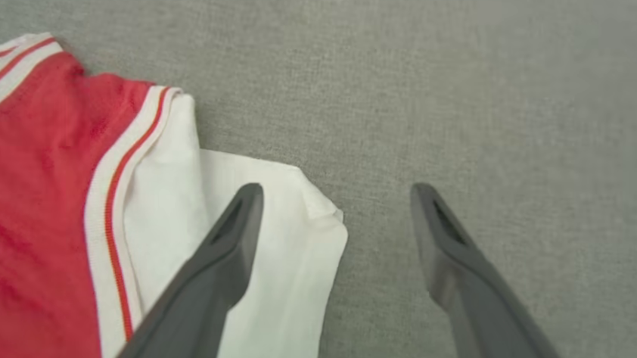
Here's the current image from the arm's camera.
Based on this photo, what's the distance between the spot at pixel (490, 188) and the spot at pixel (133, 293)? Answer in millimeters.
180 mm

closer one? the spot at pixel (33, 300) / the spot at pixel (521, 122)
The spot at pixel (33, 300)

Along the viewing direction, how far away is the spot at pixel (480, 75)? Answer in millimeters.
220 mm

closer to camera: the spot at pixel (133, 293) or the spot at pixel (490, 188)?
The spot at pixel (133, 293)

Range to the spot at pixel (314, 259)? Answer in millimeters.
174 mm

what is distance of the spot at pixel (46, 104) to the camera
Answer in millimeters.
176 mm

